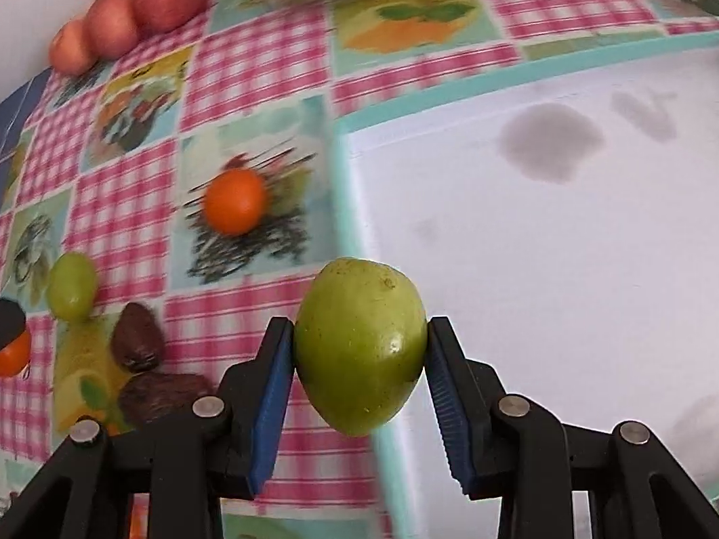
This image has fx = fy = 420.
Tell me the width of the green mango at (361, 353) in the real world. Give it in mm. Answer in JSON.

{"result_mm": 34}

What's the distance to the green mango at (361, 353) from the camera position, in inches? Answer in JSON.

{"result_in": 3.9}

